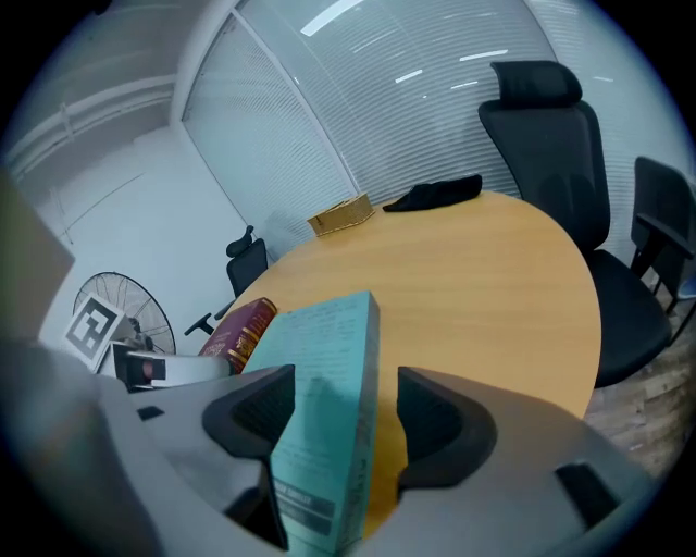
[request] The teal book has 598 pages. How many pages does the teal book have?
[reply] 598 pages
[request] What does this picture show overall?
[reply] A gripper camera's wide view of a rounded wooden table in an office, with books, a small box and a black item on it and office chairs around it.
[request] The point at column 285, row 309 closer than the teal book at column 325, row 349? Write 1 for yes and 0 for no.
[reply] 0
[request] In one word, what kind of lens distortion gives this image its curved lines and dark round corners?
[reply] Fisheye
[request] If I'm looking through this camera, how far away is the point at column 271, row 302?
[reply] 32.7 centimeters
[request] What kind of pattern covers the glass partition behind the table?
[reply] It has thin, closely spaced parallel lines, like blinds.
